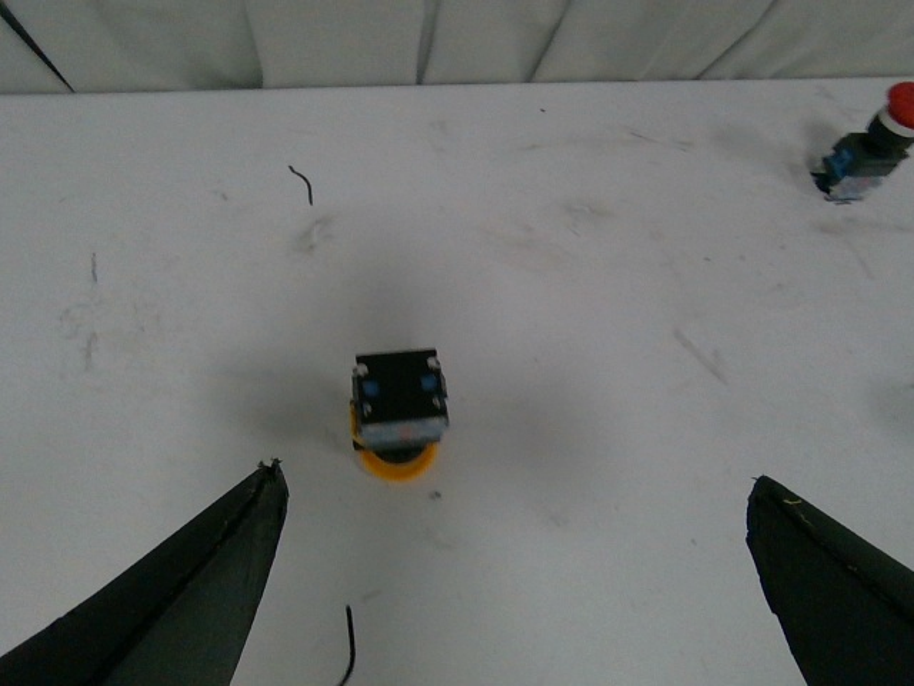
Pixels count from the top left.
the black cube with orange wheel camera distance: 21cm
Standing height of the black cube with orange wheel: 8cm
